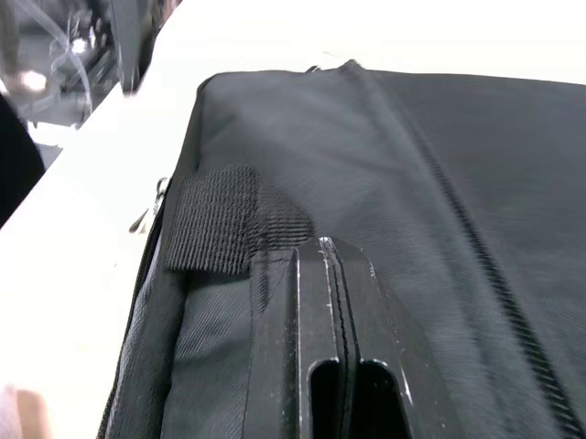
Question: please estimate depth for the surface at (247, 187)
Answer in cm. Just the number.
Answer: 12.6

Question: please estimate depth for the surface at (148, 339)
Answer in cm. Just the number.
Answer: 9.4

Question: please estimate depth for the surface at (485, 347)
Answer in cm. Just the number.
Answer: 8.5

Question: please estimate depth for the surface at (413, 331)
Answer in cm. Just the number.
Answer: 6.4

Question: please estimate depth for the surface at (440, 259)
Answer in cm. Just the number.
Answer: 10.3

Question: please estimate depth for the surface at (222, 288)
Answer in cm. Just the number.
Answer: 10.4

